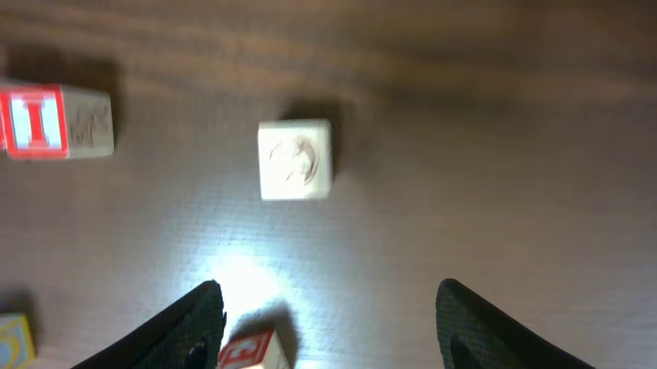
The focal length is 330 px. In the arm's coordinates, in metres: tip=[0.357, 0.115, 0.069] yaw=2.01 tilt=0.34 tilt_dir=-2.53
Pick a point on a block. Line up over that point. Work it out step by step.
Block: pixel (293, 139)
Spot straight below the gripper: (335, 234)
Error right in the image: about -0.017 m
Error up in the image: about 0.048 m
Image right, in the arm's axes = (cos(yaw), sin(yaw)) = (cos(2.01), sin(2.01)) = (-0.425, 0.905)
Image up, in the arm's axes = (-sin(yaw), cos(yaw)) = (-0.905, -0.425)
Move = error right * image right + error up * image up = -0.017 * (-0.425, 0.905) + 0.048 * (-0.905, -0.425) = (-0.036, -0.036) m
Target = tip + move = (0.357, 0.115) + (-0.036, -0.036) = (0.321, 0.079) m
Length of the move = sqrt((-0.036)^2 + (-0.036)^2) = 0.051 m
Lined up to begin with (within 0.02 m)? 0.051 >= 0.02, so no
